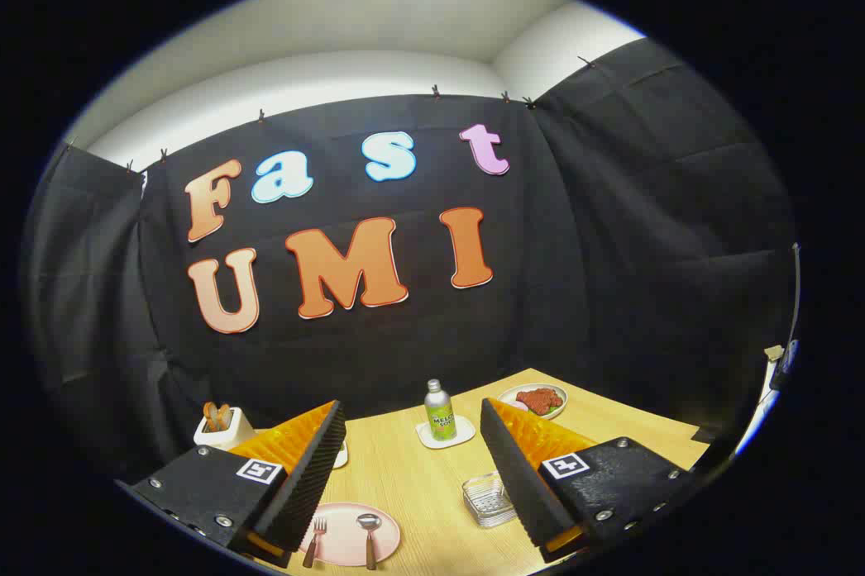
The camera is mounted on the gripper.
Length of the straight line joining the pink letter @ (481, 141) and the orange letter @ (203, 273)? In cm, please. 126.7 cm
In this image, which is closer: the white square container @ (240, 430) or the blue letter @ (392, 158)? the white square container
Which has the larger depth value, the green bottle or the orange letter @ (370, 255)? the orange letter
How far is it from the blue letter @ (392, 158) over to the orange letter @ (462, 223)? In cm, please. 38.8 cm
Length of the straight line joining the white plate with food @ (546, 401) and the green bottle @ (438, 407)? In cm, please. 29.2 cm
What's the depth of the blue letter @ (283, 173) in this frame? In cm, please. 81.8 cm
